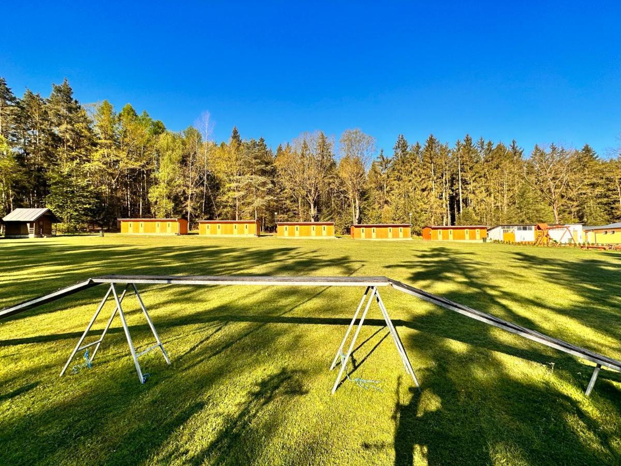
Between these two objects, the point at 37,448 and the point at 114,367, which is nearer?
the point at 37,448

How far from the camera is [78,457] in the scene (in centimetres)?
211

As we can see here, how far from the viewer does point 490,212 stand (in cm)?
4859

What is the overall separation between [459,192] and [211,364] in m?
59.8

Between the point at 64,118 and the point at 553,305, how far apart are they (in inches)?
2380

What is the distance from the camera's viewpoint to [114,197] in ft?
139

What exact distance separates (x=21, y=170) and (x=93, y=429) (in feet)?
167

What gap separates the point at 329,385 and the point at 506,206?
60780 millimetres

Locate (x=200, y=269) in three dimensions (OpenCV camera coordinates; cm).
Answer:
(-489, 162, 1102)

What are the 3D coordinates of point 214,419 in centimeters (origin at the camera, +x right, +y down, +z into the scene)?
(-99, 192, 257)

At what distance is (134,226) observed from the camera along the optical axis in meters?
37.7

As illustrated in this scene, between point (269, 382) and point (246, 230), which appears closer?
point (269, 382)

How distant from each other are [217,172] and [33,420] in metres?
48.4

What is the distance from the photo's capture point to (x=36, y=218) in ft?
95.7

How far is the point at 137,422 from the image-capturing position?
2525 mm

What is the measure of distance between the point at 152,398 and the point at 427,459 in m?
2.93

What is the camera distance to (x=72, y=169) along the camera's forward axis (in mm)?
37031

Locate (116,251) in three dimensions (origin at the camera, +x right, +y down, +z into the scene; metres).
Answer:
(-13.15, 1.25, 16.88)

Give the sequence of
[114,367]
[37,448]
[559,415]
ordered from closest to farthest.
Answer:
1. [37,448]
2. [559,415]
3. [114,367]

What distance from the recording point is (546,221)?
42812mm

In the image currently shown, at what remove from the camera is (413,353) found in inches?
158

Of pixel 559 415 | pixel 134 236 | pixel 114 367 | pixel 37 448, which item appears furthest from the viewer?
pixel 134 236
